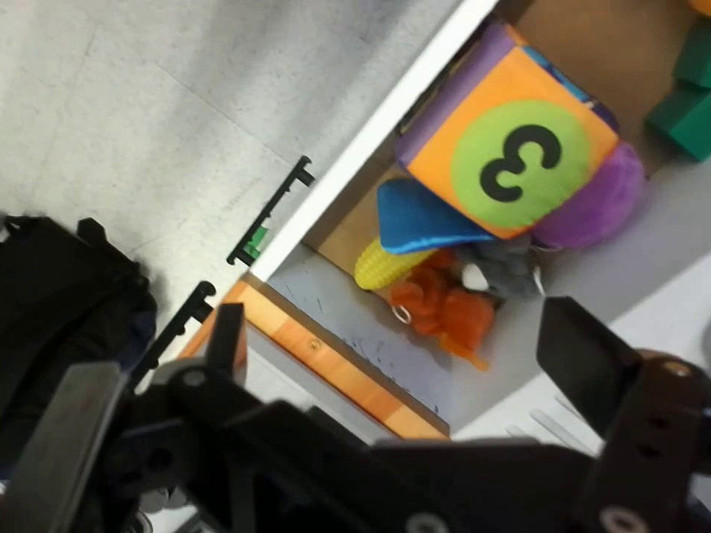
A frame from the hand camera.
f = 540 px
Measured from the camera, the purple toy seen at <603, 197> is 311 mm away.
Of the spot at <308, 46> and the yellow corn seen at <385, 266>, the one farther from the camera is the spot at <308, 46>.
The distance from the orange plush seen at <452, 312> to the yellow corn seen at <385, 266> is 53 mm.
